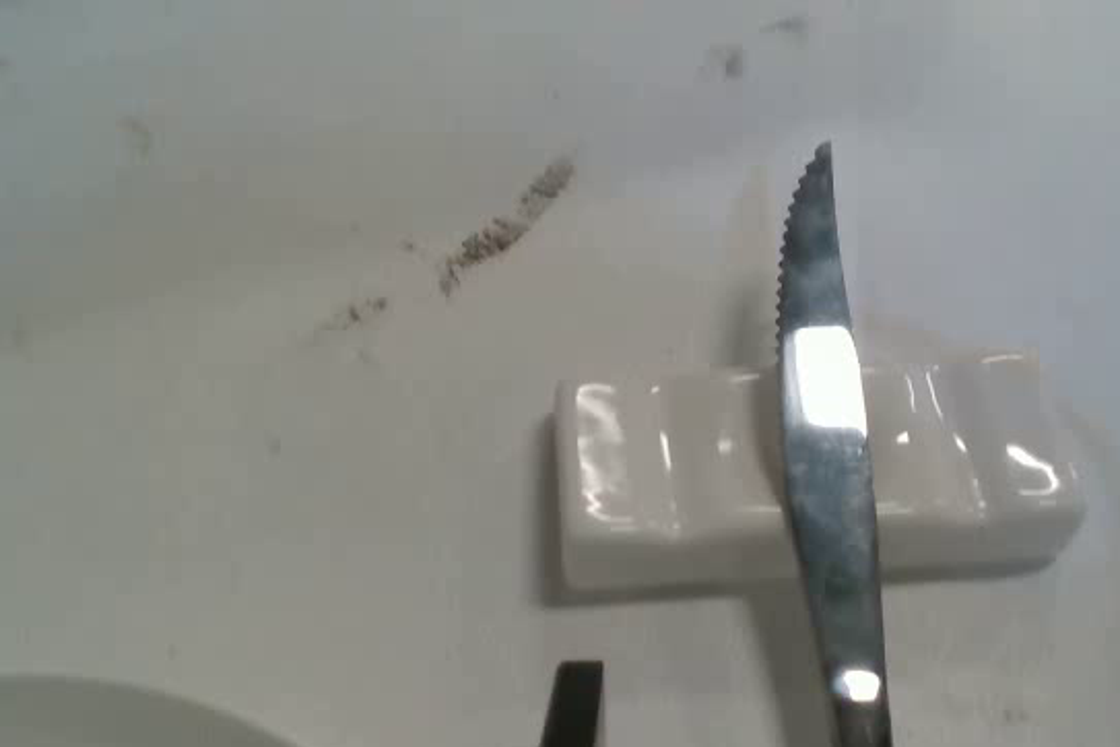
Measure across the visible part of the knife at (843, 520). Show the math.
True size ~ 1.7 cm
Edges: (790, 525), (876, 518)
Size in pixels = sqrt((876 - 790)**2 + (525 - 518)**2) = 86 px
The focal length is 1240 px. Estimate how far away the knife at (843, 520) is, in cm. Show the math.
Depth = focal length * true size / size in pixels = 1240 * 1.7 / 86 = 24.5 cm
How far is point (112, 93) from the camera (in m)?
0.301
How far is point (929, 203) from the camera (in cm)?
30.3
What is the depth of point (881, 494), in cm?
24.4
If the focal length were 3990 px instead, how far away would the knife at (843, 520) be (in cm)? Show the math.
Depth = focal length * true size / size in pixels = 3990 * 1.7 / 86 = 78.9 cm
